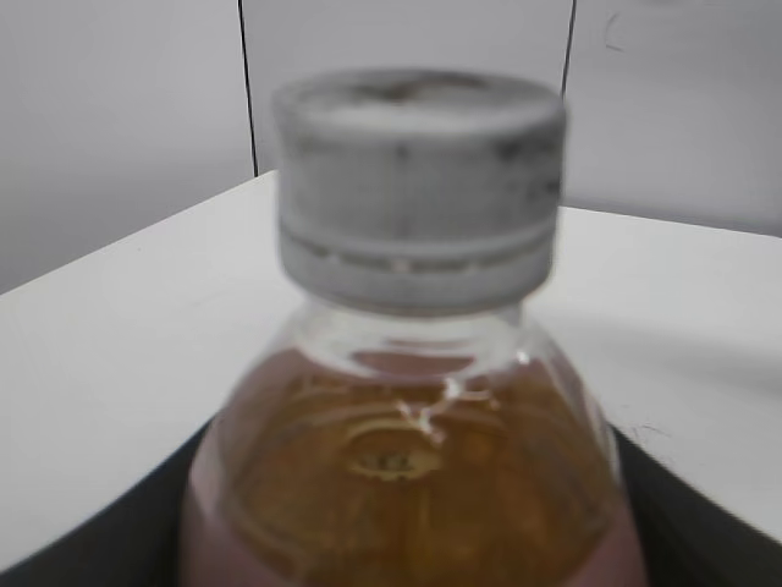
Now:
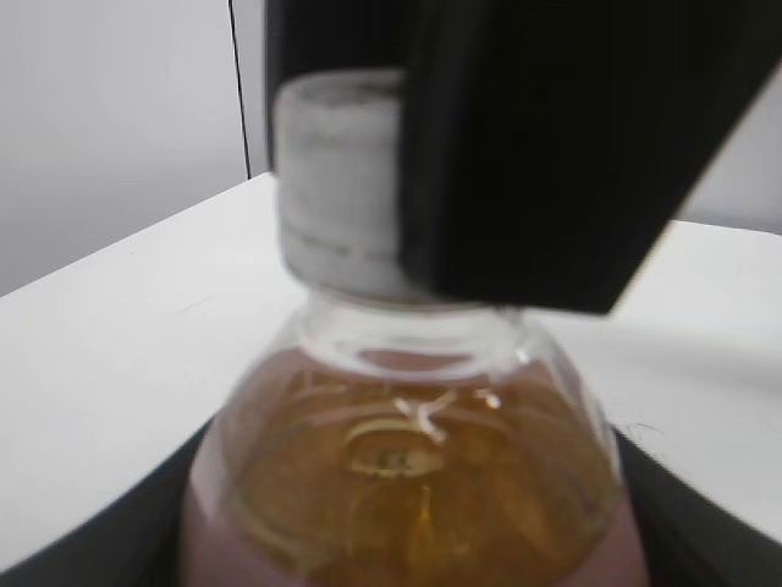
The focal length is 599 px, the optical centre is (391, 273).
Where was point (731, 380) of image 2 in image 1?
[738, 383]
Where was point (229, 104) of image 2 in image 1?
[234, 101]
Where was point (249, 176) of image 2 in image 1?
[256, 174]
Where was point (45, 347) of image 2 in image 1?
[48, 344]
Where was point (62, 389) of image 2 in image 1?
[65, 386]
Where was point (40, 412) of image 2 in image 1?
[42, 409]
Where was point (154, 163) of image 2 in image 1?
[159, 160]
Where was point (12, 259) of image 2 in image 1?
[17, 256]
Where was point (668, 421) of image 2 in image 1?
[675, 424]
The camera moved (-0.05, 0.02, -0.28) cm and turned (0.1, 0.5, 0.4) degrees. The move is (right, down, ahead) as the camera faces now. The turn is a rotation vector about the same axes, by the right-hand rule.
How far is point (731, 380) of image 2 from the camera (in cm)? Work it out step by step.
Match in image 1: (738, 383)
Lens distortion: small
Without the rotation = (738, 383) rotated by (-0.1, -0.5, -0.4) degrees = (732, 381)
Parallax in x = 732 − 731 = 1 px, too small to triangulate
Estimated depth ≈ 36.7 cm
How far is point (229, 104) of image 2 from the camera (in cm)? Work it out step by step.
Match in image 1: (234, 101)
Lens distortion: small
Without the rotation = (234, 101) rotated by (-0.1, -0.5, -0.4) degrees = (227, 103)
Parallax in x = 227 − 229 = -2 px, too small to triangulate
Estimated depth ≈ 71.7 cm
